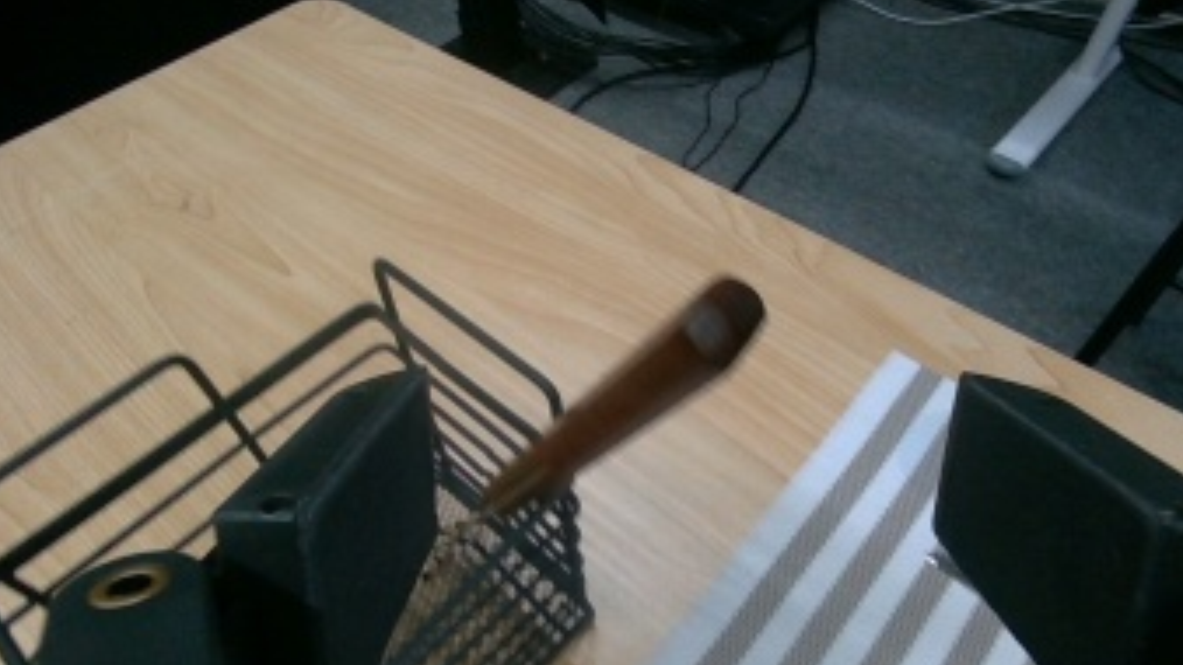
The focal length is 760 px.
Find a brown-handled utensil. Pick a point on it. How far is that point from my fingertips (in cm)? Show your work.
Where the fingertips would meet: pixel (671, 428), depth: about 11.2 cm
Brown-handled utensil: pixel (624, 393), depth: about 12.0 cm
Ahead = object depth - fingertip depth = 12.0 - 11.2 = 0.8 cm
Right of the fingertips: about -0.7 cm
Down from the fingertips: about -0.5 cm
Distance = sqrt(ahead^2 + right^2 + down^2) = sqrt(0.8^2 + (-0.7)^2 + (-0.5)^2) = 1.2 cm
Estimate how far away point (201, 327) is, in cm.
37.4
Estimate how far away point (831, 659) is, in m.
0.27
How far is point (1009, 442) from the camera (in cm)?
8.5
